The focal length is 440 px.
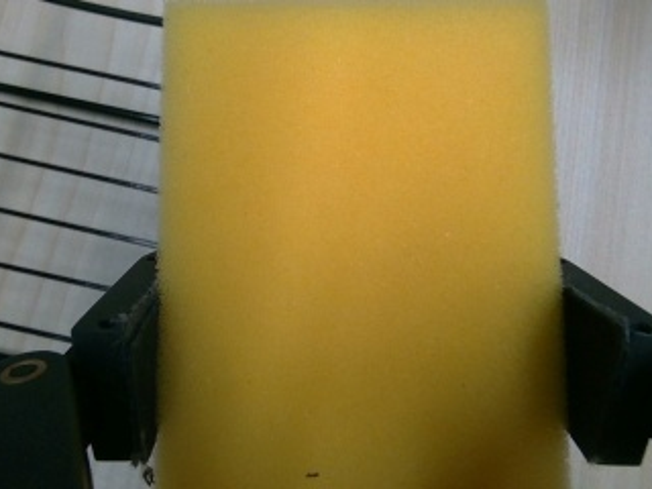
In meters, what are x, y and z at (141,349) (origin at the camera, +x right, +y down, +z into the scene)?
(-0.029, 0.017, 0.069)

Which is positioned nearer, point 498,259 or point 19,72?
point 498,259

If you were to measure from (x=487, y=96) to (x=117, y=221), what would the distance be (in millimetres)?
150

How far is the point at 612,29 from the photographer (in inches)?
8.15

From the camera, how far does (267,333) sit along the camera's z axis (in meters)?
0.070

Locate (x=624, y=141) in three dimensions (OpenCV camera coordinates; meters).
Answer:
(0.132, -0.046, 0.200)

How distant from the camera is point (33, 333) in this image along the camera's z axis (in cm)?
16.6

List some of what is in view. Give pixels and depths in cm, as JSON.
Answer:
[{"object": "sponge", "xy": [357, 245], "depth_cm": 7.0}]

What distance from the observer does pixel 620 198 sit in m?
0.196

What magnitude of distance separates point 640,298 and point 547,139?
0.151 m

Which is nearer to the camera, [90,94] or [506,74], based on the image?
[506,74]

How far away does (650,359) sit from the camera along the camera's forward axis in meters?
0.068

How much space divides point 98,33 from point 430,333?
18.9 cm

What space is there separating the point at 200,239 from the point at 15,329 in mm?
141

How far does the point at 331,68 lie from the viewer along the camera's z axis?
7.0 centimetres

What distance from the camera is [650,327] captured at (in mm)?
69

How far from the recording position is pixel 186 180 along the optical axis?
7.2 centimetres
